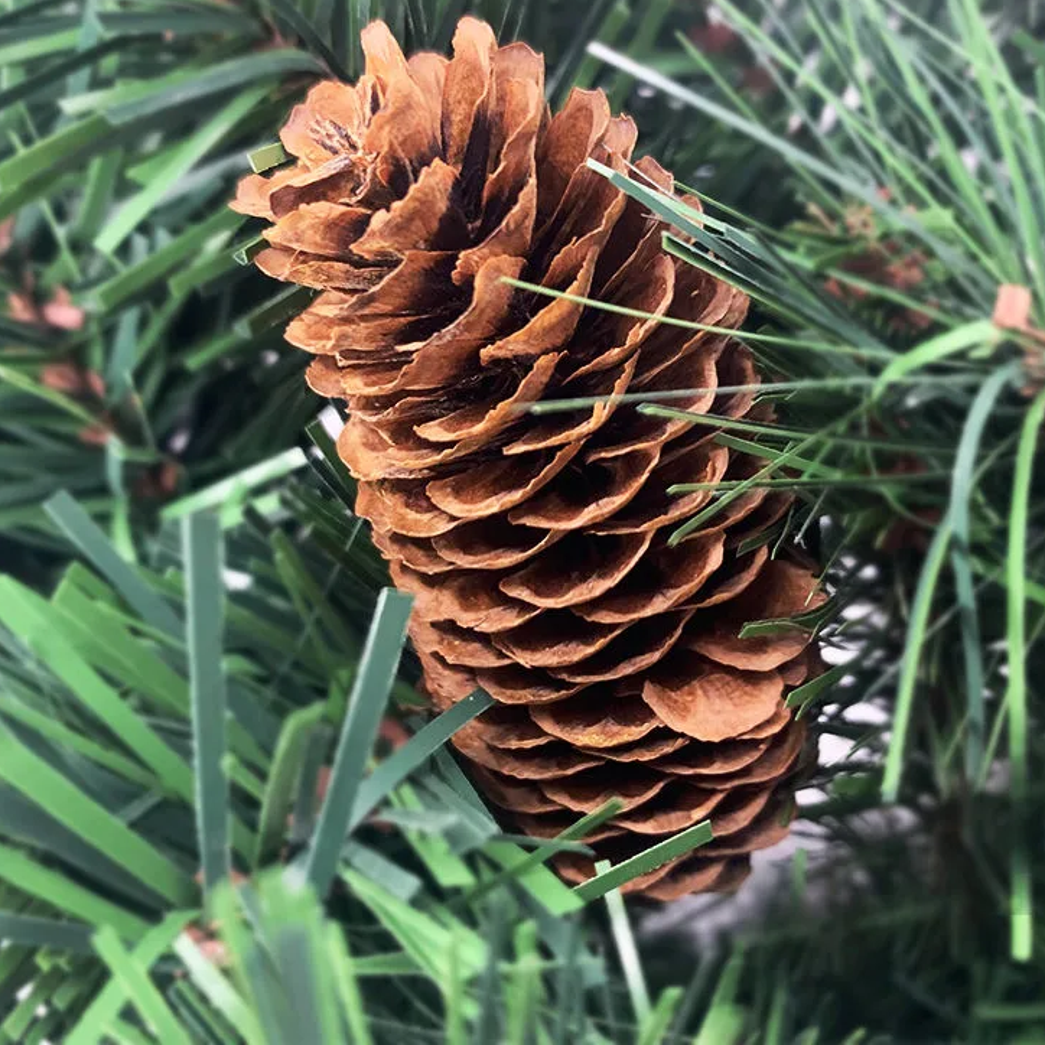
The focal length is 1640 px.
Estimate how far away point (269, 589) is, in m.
0.20
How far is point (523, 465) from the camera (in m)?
0.16
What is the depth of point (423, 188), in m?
0.15
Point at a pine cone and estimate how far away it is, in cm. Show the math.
Location: (552, 481)
Edge pixels: (378, 26), (718, 885)
Size in the image = sqrt((718 - 378)^2 + (885 - 26)^2) = 924 px
True size ≈ 9.0 cm
Depth = focal length * true size / size in the image = 1640 * 9.0 / 924 = 16.0 cm
